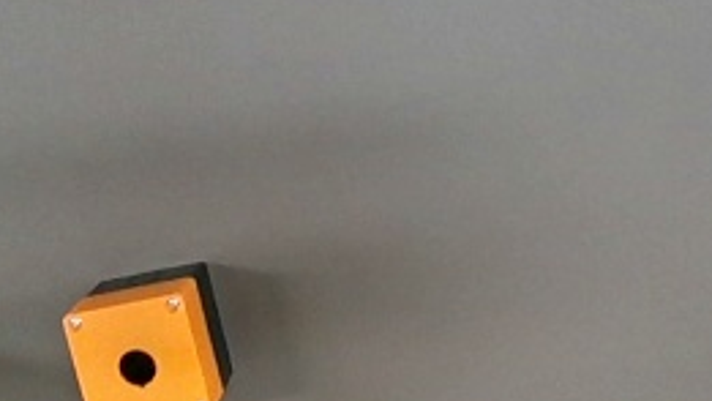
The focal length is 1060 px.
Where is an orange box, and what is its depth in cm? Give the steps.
Position in the image: (148, 339)
Opposite edges: (75, 372), (222, 333)
Apparent size = √((222 - 75)² + (372 - 333)²) = 152 px
True size ≈ 8.6 cm
Depth = focal length × true size / apparent size = 1060 × 8.6 / 152 = 60.0 cm
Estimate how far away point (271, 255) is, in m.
0.662
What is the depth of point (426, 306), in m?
0.668
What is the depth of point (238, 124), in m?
0.649
